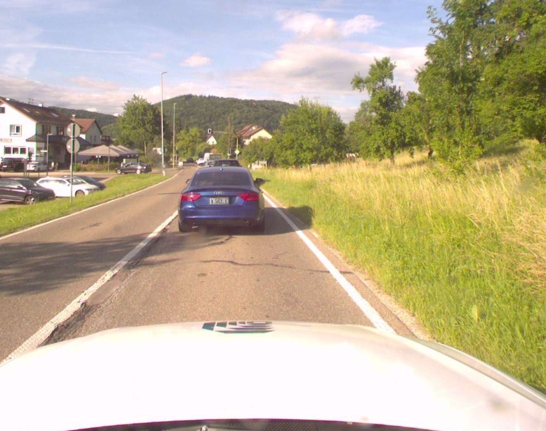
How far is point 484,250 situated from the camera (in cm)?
653

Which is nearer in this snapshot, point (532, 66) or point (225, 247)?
point (225, 247)

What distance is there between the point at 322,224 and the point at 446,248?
3.06 m

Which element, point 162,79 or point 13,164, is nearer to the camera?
point 162,79

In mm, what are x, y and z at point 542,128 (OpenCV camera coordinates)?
(13275, -4363, 22375)

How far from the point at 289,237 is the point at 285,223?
5.73 ft

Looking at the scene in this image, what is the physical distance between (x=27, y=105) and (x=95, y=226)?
6706 centimetres

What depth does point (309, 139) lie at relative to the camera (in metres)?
36.3

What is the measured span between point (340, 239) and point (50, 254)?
4.91 metres

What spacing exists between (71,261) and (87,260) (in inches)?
9.6

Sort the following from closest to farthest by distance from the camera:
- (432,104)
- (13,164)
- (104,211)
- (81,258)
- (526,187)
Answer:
(81,258)
(526,187)
(104,211)
(432,104)
(13,164)

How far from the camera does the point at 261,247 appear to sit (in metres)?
7.72

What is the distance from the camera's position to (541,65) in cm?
1810

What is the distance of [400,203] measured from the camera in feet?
36.6

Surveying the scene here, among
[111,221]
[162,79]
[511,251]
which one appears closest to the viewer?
[511,251]

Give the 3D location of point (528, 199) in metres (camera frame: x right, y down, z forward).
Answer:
(4.06, -0.29, 7.37)

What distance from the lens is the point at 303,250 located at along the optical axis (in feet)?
24.3

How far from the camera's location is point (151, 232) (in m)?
8.99

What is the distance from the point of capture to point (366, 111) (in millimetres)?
30589

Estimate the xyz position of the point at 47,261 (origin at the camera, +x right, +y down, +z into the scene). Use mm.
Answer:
(-3463, 686, 6361)

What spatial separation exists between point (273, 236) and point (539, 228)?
4308mm

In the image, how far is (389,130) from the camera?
30.5m

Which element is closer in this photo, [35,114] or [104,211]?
[104,211]
